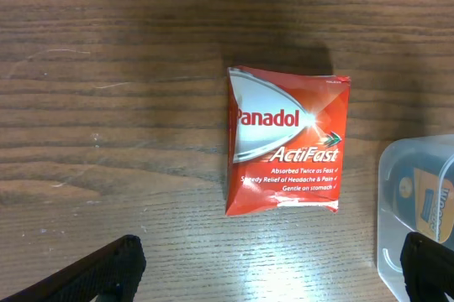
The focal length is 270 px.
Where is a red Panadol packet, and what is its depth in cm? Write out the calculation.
Pixel: (287, 107)
Opposite edges: (287, 205), (288, 74)
Span in the image = sqrt((288 - 287)**2 + (205 - 74)**2) = 131 px
Real span ~ 7.4 cm
Depth = focal length * real span / span in the image = 270 * 7.4 / 131 = 15.3 cm
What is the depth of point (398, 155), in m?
0.195
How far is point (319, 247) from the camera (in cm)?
20.4
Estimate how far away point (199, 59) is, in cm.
17.3
